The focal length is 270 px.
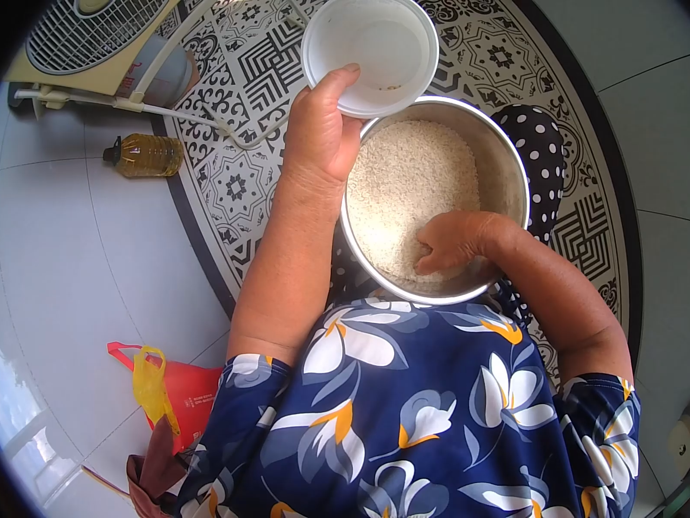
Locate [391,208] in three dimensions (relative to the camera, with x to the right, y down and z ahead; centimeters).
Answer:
(6.1, -6.7, 34.4)

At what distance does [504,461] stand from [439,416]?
0.224 feet

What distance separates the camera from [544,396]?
160mm

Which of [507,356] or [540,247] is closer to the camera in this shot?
[507,356]

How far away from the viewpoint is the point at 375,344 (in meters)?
0.225

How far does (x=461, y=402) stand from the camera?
0.181 metres

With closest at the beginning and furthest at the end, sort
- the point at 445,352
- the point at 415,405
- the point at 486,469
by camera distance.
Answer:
the point at 486,469, the point at 415,405, the point at 445,352

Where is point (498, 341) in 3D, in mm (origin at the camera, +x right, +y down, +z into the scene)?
(144, 78, 211)

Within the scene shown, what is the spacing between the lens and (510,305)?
0.335m

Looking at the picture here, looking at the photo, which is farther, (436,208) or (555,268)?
(436,208)

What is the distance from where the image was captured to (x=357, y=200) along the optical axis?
334 mm

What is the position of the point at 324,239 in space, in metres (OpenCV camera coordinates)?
(-0.019, -0.019, 0.250)

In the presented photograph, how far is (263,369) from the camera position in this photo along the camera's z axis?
0.754 ft

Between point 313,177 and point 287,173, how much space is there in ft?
0.074

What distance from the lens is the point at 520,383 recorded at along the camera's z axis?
18.2 centimetres

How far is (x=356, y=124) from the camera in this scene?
239 mm

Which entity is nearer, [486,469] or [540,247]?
[486,469]

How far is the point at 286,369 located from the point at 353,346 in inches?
2.87

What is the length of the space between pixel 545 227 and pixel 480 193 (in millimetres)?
116

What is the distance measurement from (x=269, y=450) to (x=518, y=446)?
0.185 m

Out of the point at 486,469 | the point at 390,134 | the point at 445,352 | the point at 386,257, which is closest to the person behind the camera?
the point at 486,469

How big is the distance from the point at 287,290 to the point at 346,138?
0.150 meters

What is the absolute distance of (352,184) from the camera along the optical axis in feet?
1.069
